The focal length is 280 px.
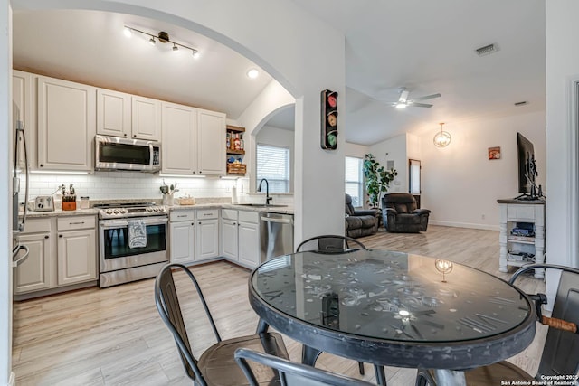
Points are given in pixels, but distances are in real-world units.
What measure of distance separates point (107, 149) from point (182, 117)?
3.78ft

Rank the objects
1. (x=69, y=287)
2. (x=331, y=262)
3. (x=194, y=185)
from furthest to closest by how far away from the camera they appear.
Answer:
(x=194, y=185) → (x=69, y=287) → (x=331, y=262)

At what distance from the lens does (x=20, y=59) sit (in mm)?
3105

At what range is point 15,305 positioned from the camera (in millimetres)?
2303

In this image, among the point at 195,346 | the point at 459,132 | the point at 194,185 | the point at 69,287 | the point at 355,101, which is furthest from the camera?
the point at 459,132

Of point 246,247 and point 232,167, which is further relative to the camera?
point 232,167

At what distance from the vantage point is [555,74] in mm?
2549

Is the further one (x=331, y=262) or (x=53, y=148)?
(x=53, y=148)

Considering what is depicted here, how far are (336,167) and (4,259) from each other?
2758 mm

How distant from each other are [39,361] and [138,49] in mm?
3296

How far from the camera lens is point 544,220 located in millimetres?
3648

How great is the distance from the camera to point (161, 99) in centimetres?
423

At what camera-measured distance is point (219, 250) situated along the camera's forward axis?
172 inches

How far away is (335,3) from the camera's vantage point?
112 inches

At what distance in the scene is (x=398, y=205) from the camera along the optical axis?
7316mm

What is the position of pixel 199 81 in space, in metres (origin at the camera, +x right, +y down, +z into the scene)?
(-1.34, -1.66, 4.11)

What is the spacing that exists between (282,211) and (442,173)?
6900 millimetres

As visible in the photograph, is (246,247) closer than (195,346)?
No

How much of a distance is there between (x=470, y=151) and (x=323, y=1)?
22.7 ft

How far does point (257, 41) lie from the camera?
2537 mm

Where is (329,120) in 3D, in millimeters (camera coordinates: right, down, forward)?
(440, -791, 3010)

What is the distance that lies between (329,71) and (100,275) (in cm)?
357

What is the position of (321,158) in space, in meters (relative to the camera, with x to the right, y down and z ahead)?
(0.35, -0.38, 3.02)
